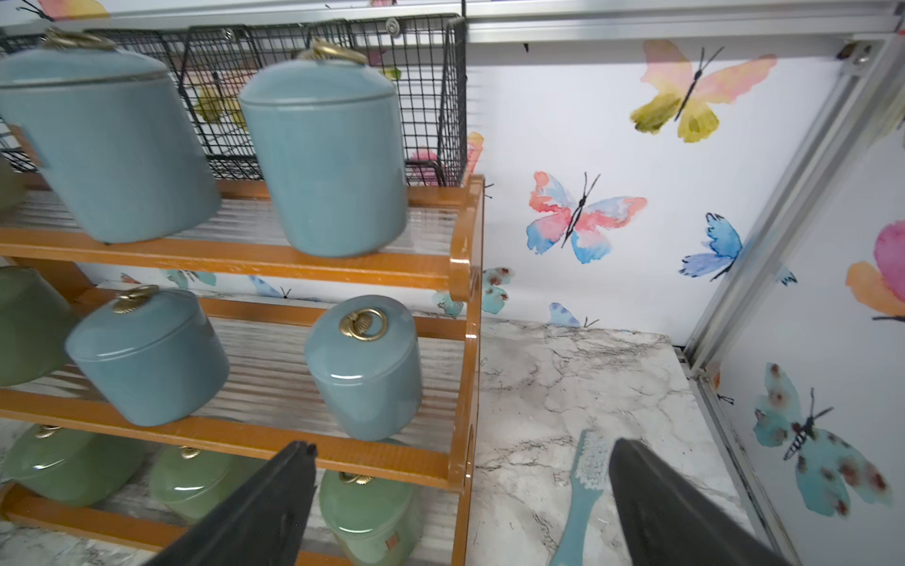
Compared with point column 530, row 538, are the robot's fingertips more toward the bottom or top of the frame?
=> Top
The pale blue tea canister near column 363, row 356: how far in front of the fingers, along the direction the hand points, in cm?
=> 9.3
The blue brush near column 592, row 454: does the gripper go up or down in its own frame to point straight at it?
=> down
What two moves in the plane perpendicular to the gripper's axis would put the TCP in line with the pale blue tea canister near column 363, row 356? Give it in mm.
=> left by 62; down by 38
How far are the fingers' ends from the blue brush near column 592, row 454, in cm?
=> 34.0
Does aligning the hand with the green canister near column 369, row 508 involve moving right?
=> No
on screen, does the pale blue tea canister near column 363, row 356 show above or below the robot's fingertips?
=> Above
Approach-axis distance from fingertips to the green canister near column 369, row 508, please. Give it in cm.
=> 8.3
